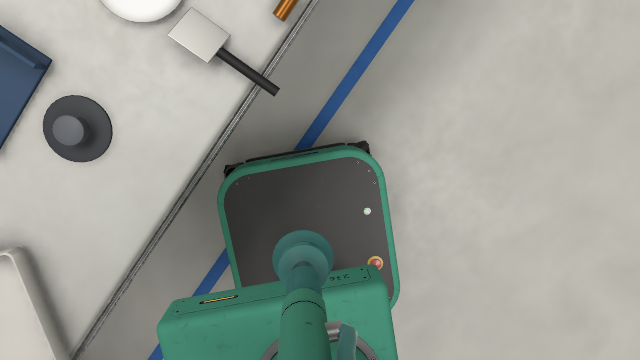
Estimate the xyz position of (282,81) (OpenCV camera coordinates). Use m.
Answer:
(-0.125, -0.329, 1.419)

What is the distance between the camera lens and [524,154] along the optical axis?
1506mm

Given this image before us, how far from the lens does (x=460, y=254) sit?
1.565m

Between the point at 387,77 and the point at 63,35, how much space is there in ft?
3.329

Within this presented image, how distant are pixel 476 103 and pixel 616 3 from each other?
562 millimetres

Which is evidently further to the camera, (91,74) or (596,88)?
(596,88)

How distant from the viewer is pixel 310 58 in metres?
1.410

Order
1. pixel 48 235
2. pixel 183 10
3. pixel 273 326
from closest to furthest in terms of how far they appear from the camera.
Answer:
1. pixel 273 326
2. pixel 183 10
3. pixel 48 235

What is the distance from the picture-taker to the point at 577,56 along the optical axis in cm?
145.1

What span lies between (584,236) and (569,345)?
444 millimetres

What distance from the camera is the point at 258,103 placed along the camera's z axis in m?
1.428

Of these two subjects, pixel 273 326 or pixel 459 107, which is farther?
pixel 459 107

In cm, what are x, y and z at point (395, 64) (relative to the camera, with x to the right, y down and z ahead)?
(25.3, -38.8, 142.7)

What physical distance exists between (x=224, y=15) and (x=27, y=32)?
0.956 ft

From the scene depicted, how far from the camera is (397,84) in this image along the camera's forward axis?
1.439 meters

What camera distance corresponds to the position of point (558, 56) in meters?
1.448

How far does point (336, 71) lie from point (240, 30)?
80.9 cm

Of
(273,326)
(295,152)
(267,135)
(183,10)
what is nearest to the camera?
(273,326)

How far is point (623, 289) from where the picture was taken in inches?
63.95

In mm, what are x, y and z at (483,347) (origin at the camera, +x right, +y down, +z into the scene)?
(631, 647, 1641)

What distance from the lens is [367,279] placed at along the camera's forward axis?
22.13 inches

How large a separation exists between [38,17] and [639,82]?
1751mm

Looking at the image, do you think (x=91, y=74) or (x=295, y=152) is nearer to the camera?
(x=91, y=74)
